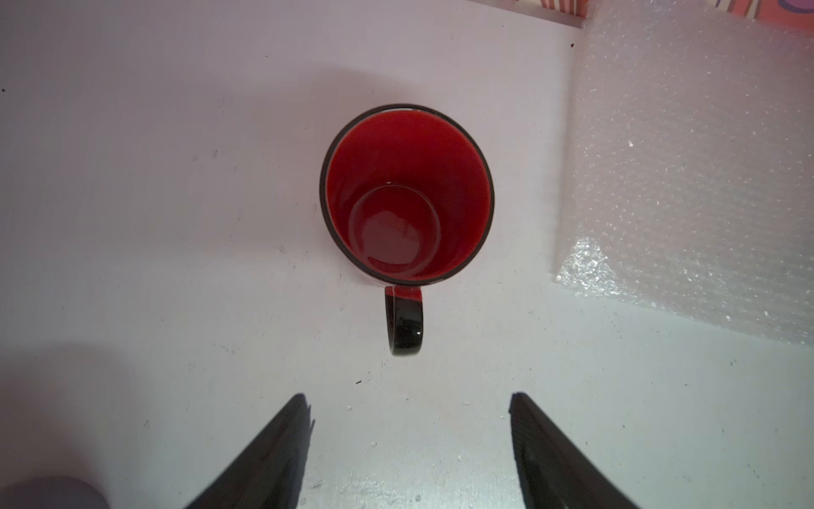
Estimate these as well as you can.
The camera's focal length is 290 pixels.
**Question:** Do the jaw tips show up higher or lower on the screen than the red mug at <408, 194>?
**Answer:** The jaw tips are lower in the camera image.

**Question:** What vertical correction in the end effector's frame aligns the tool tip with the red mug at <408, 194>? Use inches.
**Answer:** It's 0.9 in up in the gripper's frame.

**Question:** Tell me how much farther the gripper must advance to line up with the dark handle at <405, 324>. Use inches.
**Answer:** 1.9 in in the pointing direction.

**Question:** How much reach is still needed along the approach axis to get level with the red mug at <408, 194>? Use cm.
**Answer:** 15.8 cm from the fingertips.

